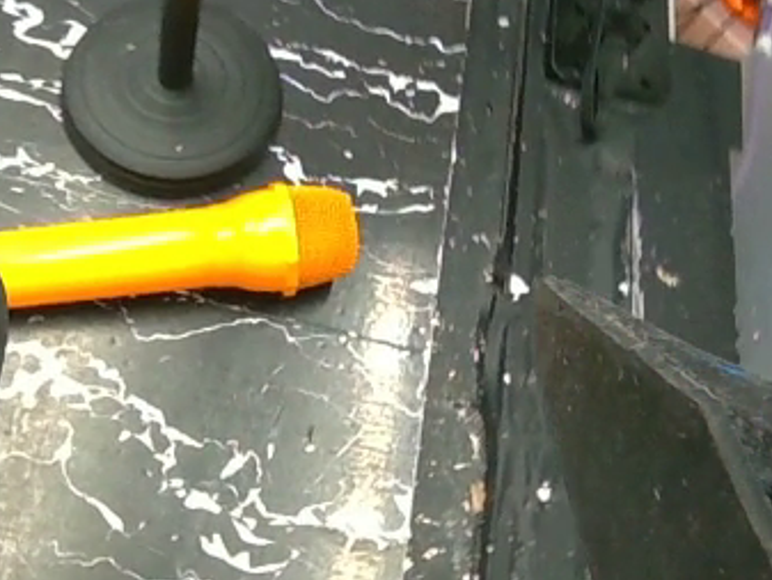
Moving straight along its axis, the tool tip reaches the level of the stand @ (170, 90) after 0.23m.
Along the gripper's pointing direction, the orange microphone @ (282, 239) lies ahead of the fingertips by 0.14m.
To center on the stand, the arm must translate left.
